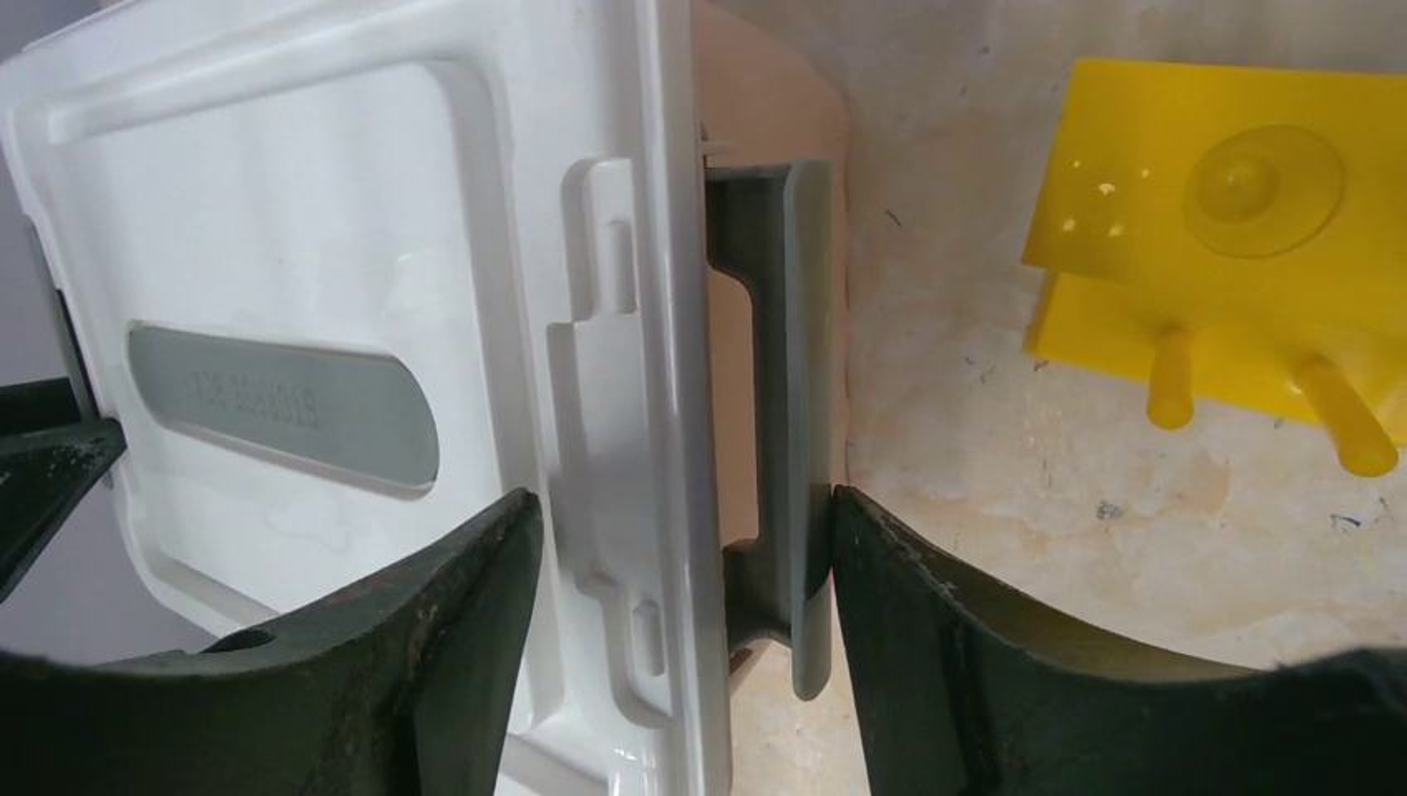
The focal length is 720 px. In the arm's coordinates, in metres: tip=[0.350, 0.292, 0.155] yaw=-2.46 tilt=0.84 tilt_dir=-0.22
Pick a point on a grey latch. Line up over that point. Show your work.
Grey latch: pixel (769, 203)
Going straight down, the gripper lands at: (684, 501)
Gap right in the picture ≈ 0.021 m
Gap up in the picture ≈ 0.059 m
Picture right, in the arm's axes = (cos(yaw), sin(yaw)) = (cos(-2.46), sin(-2.46)) = (-0.777, -0.630)
Picture up, in the arm's axes = (-sin(yaw), cos(yaw)) = (0.630, -0.777)
Move = gap right × picture right + gap up × picture up = 0.021 × (-0.777, -0.630) + 0.059 × (0.630, -0.777) = (0.021, -0.059) m
Target = tip + move = (0.350, 0.292) + (0.021, -0.059) = (0.371, 0.233) m
Distance to move = √(0.021² + (-0.059)²) = 0.063 m
Lined up already (within 0.02 m)? 0.063 ≥ 0.02, so no
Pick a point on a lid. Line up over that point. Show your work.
Lid: pixel (359, 194)
Going straight down, the gripper lands at: (684, 501)
Gap right in the picture ≈ -0.064 m
Gap up in the picture ≈ 0.062 m
Picture right, in the arm's axes = (cos(yaw), sin(yaw)) = (cos(-2.46), sin(-2.46)) = (-0.777, -0.630)
Picture up, in the arm's axes = (-sin(yaw), cos(yaw)) = (0.630, -0.777)
Move = gap right × picture right + gap up × picture up = -0.064 × (-0.777, -0.630) + 0.062 × (0.630, -0.777) = (0.089, -0.008) m
Target = tip + move = (0.350, 0.292) + (0.089, -0.008) = (0.439, 0.284) m
Distance to move = √(0.089² + (-0.008)²) = 0.089 m
Lined up already (within 0.02 m)? 0.089 ≥ 0.02, so no
